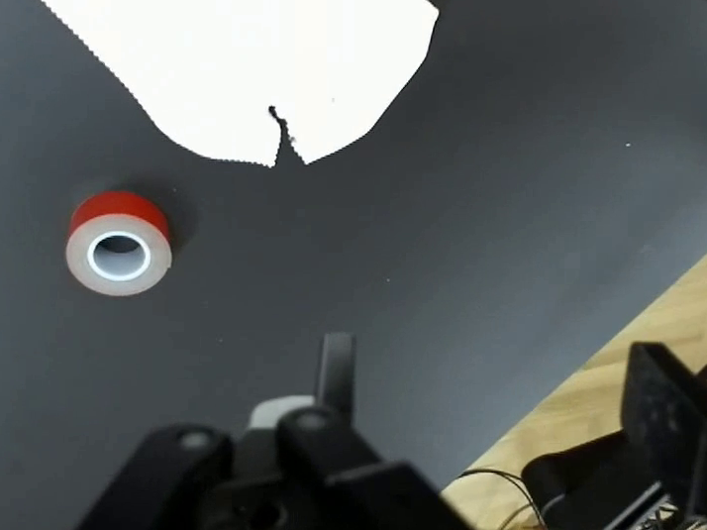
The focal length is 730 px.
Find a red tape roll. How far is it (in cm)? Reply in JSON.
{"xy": [118, 254], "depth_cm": 38.9}
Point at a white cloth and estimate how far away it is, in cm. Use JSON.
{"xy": [237, 26], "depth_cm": 34.6}
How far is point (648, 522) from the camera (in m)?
0.33
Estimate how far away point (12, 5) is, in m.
0.32
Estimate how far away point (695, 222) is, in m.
0.50
